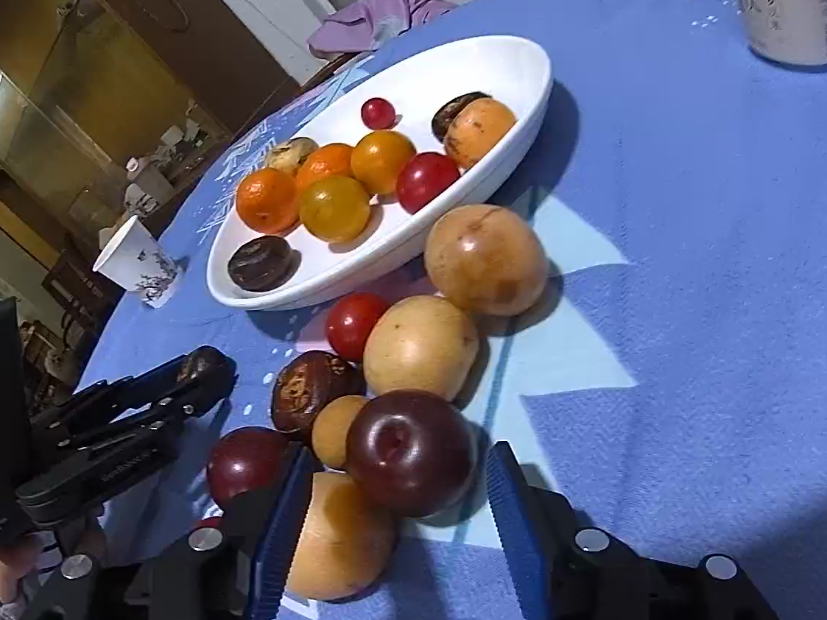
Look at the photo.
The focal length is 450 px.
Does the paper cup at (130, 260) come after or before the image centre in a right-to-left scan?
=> after
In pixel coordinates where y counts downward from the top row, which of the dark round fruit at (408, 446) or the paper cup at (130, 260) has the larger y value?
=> the dark round fruit
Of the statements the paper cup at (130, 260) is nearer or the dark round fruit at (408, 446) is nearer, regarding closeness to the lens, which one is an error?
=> the paper cup is nearer
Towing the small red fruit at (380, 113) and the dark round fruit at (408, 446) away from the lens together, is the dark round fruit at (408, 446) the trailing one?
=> yes
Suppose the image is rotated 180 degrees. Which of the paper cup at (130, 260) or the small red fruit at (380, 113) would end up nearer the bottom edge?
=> the small red fruit
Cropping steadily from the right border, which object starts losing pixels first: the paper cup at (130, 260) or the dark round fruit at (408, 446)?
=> the dark round fruit
